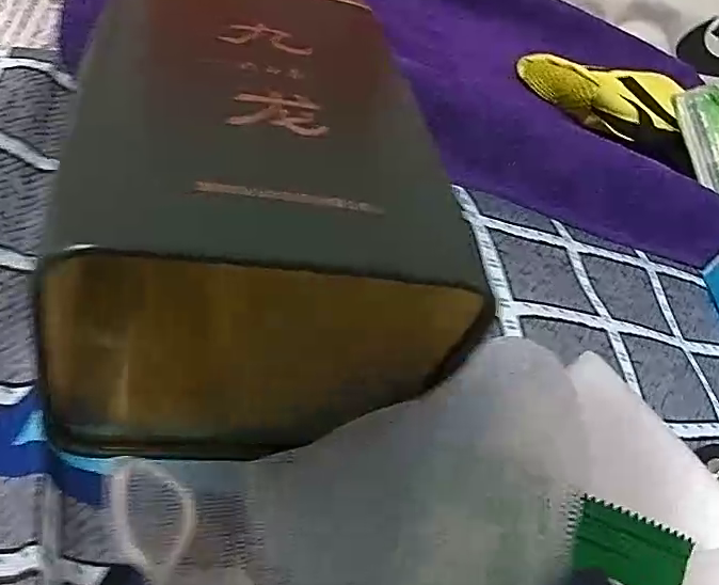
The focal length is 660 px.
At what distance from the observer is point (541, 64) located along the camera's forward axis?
12.48 inches

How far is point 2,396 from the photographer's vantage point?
12.7cm

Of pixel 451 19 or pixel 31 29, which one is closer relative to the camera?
pixel 31 29

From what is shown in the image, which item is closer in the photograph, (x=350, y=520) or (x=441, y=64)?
(x=350, y=520)

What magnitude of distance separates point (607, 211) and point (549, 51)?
7.28 inches

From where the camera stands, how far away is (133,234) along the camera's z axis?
0.092m

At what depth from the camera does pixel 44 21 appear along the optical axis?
0.246m

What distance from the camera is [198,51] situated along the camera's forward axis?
0.430 feet

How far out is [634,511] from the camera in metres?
0.126

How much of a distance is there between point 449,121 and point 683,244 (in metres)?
0.122

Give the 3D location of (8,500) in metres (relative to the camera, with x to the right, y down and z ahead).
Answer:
(-0.070, 0.039, 0.111)

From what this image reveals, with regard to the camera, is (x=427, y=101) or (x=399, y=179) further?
(x=427, y=101)

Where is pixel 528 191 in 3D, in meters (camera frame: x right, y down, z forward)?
(0.063, -0.039, 0.241)

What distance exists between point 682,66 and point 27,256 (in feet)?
1.397

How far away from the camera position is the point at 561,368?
0.463 ft

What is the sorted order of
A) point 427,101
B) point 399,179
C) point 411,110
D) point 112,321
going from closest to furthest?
point 112,321 → point 399,179 → point 411,110 → point 427,101

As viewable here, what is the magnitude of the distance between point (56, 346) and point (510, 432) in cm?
8.7

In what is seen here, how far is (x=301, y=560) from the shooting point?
122mm

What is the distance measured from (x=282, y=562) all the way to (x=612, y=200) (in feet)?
0.628

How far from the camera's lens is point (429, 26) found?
1.143 feet

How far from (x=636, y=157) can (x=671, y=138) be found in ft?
0.303

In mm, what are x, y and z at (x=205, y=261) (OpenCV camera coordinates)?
(-23, -5, 95)

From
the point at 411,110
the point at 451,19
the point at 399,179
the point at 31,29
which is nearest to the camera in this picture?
the point at 399,179
